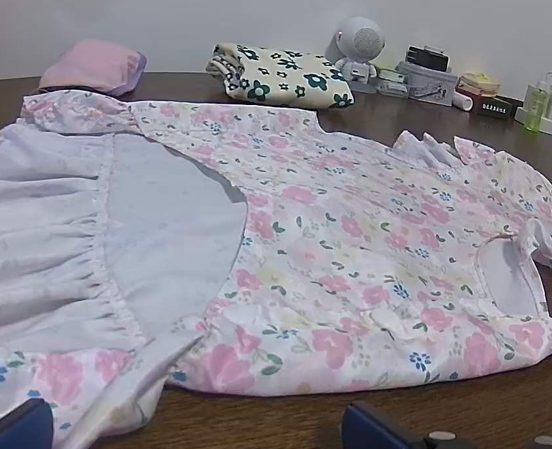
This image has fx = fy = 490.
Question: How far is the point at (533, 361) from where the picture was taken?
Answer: 8.0 in.

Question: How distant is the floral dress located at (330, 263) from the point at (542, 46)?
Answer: 42.4 in.

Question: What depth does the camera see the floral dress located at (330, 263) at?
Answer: 10.4 in.

